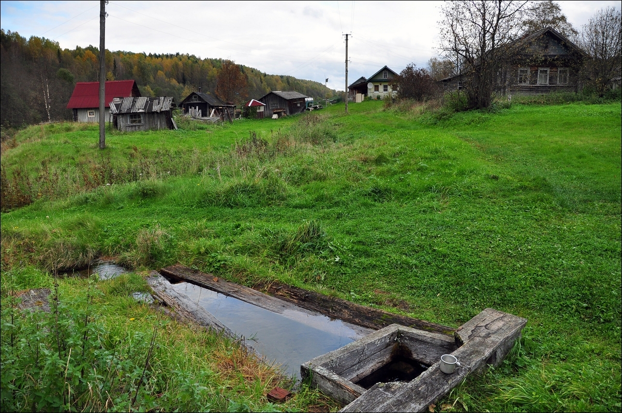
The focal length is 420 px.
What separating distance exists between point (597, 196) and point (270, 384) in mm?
6519

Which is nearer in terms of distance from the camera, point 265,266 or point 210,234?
point 265,266

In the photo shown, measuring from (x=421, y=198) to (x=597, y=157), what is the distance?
12.3 feet

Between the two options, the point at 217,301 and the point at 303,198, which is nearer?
the point at 217,301

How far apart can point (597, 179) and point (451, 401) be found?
6.49 m

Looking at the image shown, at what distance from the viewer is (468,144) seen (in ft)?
39.6

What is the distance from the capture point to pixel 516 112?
16.6m

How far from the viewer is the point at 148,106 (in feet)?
96.0

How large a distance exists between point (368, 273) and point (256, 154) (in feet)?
26.7

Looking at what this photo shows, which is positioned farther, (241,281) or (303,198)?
(303,198)

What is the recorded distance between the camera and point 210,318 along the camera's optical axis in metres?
5.00

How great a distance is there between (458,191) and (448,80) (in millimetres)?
21867

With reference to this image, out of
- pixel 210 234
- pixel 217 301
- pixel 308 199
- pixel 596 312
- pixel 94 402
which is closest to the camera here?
pixel 94 402

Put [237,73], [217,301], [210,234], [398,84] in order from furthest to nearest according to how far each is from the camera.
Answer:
[237,73] → [398,84] → [210,234] → [217,301]

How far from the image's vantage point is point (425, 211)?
778 cm

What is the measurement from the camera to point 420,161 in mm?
10523

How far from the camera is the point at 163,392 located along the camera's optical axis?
3025 mm

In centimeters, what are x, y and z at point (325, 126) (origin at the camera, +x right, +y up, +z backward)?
(77, 416, -2205)

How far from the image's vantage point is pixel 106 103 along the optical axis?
40.6 m

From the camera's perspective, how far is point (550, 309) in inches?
179

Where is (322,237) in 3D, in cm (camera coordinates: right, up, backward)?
(18, -49, -671)

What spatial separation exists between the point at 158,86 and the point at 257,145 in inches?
2418

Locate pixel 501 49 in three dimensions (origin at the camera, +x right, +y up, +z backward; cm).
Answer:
(782, 647, -1739)
